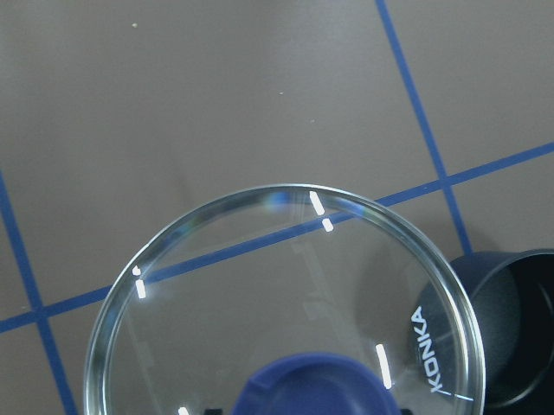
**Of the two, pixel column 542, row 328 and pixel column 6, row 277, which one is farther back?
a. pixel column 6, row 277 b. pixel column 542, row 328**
b

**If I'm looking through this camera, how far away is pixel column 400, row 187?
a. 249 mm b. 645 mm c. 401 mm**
c

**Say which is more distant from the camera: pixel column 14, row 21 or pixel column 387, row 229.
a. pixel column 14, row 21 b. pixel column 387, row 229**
a

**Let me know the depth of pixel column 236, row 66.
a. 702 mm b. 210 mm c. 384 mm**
c

